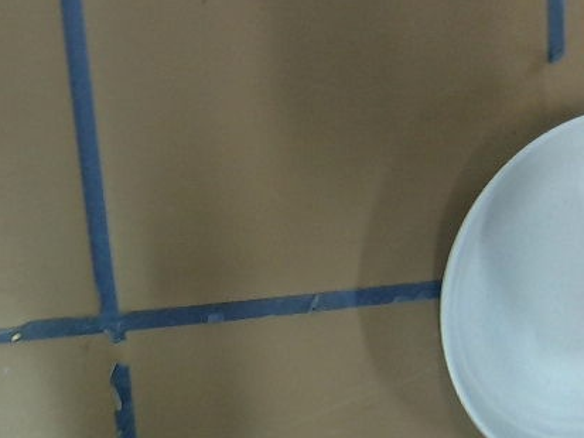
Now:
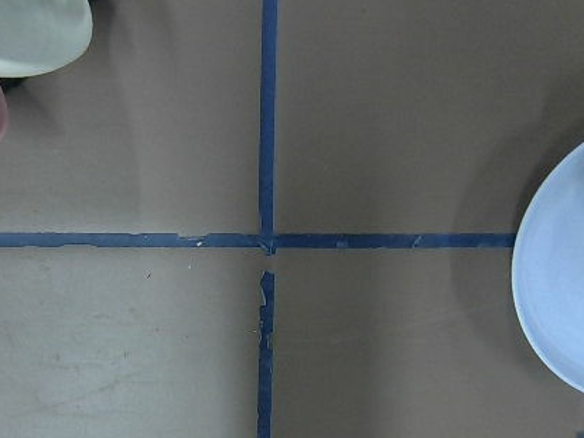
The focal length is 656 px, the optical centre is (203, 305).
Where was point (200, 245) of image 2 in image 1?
[16, 338]
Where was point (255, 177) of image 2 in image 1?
[83, 238]
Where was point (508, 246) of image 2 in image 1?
[432, 297]
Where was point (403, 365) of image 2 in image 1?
out of view
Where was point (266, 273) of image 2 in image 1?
[117, 366]
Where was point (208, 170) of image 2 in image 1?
[15, 234]
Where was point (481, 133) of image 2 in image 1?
[383, 152]
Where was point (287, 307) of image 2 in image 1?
[151, 409]
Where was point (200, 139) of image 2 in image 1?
out of view
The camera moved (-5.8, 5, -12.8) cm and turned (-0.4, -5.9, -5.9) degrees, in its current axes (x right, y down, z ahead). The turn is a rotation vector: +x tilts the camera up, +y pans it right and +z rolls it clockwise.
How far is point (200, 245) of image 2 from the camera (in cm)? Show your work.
Same point in image 1: (16, 338)
Lens distortion: small
Corrected for the turn = (16, 338) rotated by (0.4, 5.9, 5.9) degrees = (85, 317)
Parallax in x = 85 - 200 = -115 px
Pixels from centre = 85 - 203 = -118 px
Depth = (focal length × move right - pixels from centre × move ahead) / parallax = (656 × (-5.8) - (-118) × (-12.8)) / (-115) = (-3804.8 - 1510.4) / (-115) = -5315.2 / (-115) = 46.2 cm
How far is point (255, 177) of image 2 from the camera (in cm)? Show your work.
Same point in image 1: (83, 238)
Lens distortion: small
Corrected for the turn = (83, 238) rotated by (0.4, 5.9, 5.9) degrees = (159, 226)
Parallax in x = 159 - 255 = -96 px
Pixels from centre = 159 - 203 = -44 px
Depth = (focal length × move right - pixels from centre × move ahead) / parallax = (656 × (-5.8) - (-44) × (-12.8)) / (-96) = (-3804.8 - 563.2) / (-96) = -4368 / (-96) = 45.5 cm
